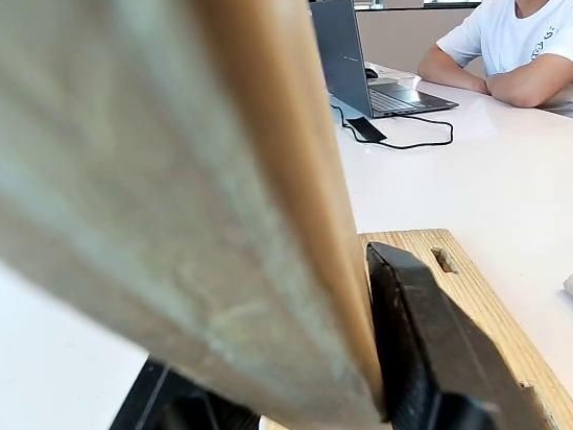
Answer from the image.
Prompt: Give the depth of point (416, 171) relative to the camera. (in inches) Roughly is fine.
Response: 17 inches

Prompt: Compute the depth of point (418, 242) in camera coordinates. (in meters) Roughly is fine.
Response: 0.27 meters

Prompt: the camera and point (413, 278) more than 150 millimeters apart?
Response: No

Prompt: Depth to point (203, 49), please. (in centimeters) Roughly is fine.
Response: 4 centimeters

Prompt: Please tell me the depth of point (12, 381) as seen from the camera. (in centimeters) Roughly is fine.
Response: 22 centimeters

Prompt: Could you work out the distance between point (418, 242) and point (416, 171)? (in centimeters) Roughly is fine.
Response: 19 centimeters

